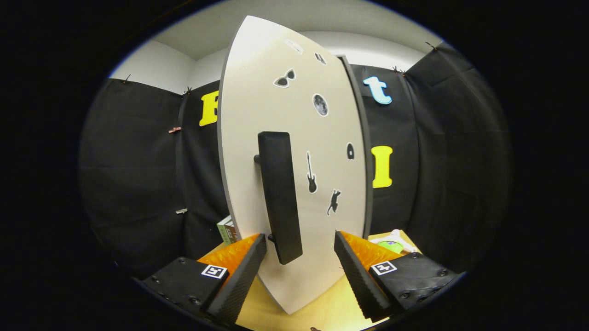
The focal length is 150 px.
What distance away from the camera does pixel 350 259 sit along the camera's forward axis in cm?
9.0

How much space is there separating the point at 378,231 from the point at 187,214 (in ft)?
5.189

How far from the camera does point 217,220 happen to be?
1.018 m

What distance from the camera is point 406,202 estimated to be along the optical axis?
3.145ft

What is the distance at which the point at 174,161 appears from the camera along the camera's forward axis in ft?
2.960

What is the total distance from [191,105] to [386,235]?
1.951 meters

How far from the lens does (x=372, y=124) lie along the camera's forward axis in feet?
3.023

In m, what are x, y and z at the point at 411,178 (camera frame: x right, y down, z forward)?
(0.876, 0.063, 0.922)

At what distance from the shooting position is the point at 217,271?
6.1cm

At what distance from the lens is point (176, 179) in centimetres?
91.4

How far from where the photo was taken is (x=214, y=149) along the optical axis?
953 millimetres

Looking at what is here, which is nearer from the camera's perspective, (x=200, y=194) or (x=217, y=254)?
(x=217, y=254)

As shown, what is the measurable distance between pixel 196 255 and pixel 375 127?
186.5 cm

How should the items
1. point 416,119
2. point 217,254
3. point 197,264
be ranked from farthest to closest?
point 416,119 → point 217,254 → point 197,264

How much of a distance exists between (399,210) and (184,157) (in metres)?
1.791

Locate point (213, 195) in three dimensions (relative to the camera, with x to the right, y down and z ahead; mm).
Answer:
(-625, 200, 979)

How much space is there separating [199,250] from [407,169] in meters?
1.855

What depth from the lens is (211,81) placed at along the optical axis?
3.197 ft

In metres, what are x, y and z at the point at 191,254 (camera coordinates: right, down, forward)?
(-0.922, 0.827, 0.859)

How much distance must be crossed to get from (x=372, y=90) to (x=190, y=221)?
184.0 centimetres

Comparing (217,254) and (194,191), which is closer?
(217,254)

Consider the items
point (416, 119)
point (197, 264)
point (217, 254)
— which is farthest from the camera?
point (416, 119)

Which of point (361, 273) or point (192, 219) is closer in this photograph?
point (361, 273)
